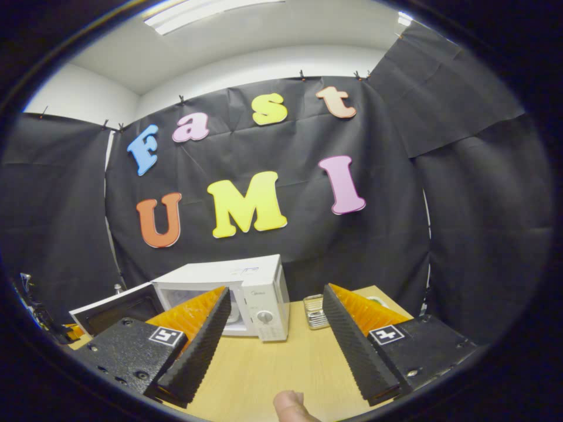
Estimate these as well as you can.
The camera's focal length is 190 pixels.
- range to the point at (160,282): 0.468 m.
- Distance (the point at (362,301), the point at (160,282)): 0.599 m.
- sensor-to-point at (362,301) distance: 0.107 m.
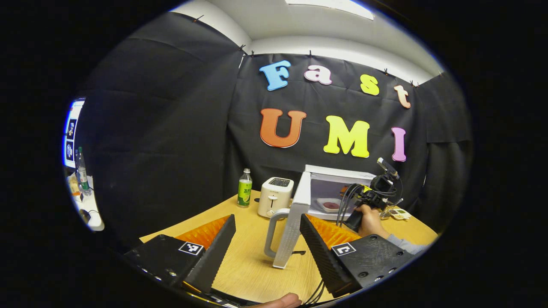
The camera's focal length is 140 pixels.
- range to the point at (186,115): 0.633 m.
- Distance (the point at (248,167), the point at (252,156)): 0.083 m.
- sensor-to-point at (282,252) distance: 0.206 m.
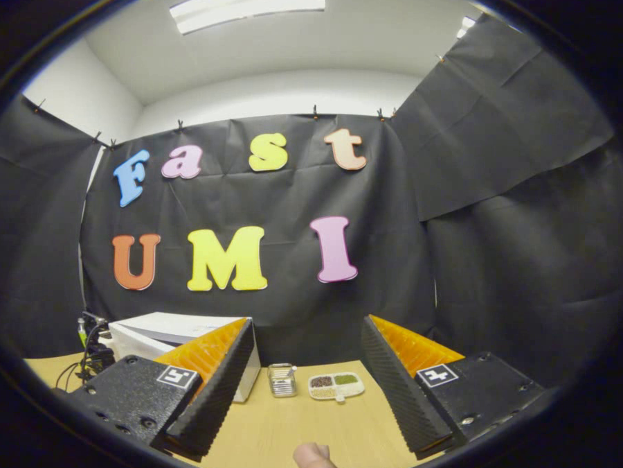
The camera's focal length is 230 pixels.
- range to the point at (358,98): 1.476 m.
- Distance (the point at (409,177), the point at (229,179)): 0.905 m.
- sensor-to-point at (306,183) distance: 1.017 m.
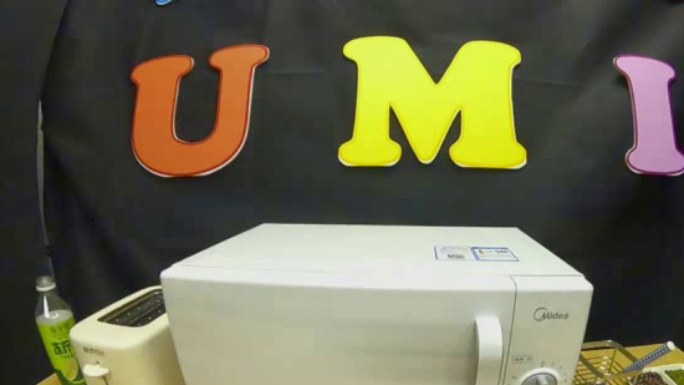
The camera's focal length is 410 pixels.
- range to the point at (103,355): 0.348 m.
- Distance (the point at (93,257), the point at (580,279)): 0.896 m.
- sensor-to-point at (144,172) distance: 0.743 m.
